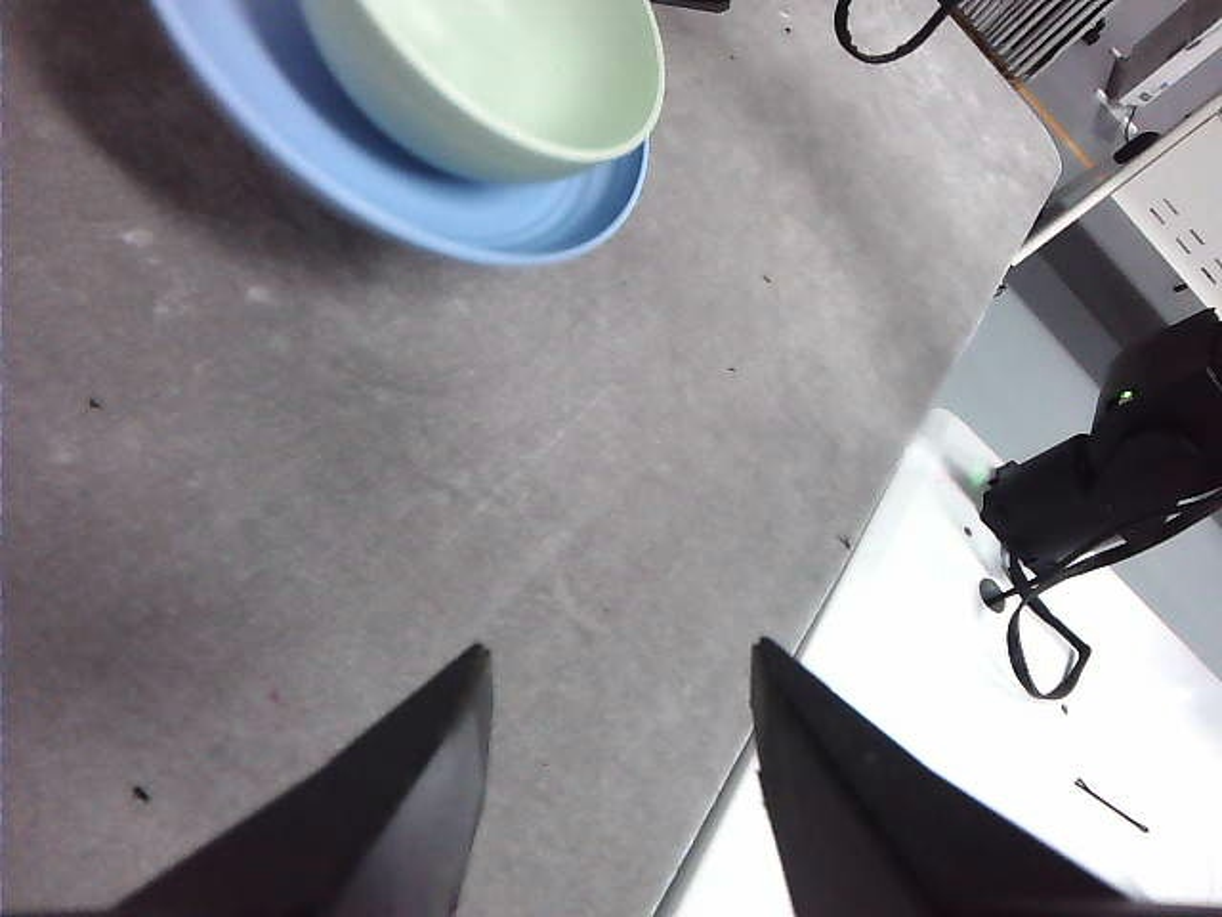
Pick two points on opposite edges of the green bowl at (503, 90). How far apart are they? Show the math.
Actual size ≈ 12.7 cm
Edge pixels: (346, 90), (663, 90)
Apparent size = 663 - 346 = 317 px
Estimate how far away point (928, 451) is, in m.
0.518
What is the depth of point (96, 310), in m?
0.293
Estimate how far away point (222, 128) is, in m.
0.348
